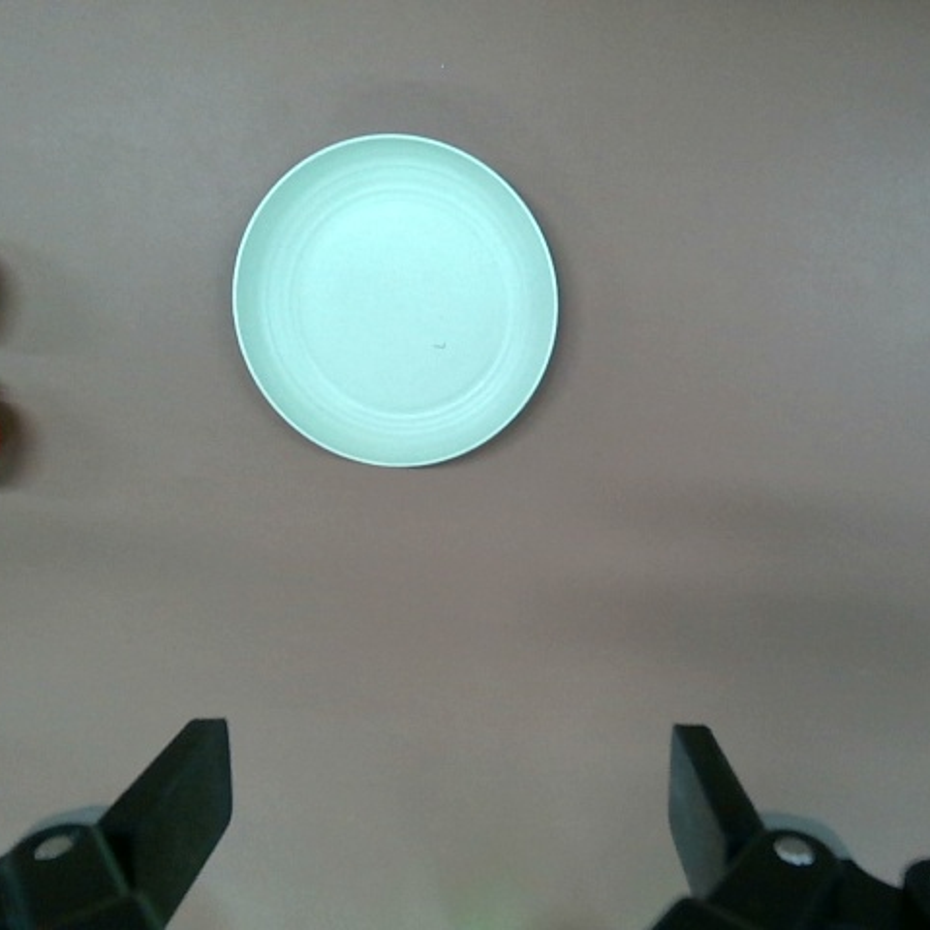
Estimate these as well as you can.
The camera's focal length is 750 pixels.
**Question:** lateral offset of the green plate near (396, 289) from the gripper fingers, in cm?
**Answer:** 6.5 cm to the left

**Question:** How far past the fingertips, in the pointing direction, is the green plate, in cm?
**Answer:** 39.6 cm

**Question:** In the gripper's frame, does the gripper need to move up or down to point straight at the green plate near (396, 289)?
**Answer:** up

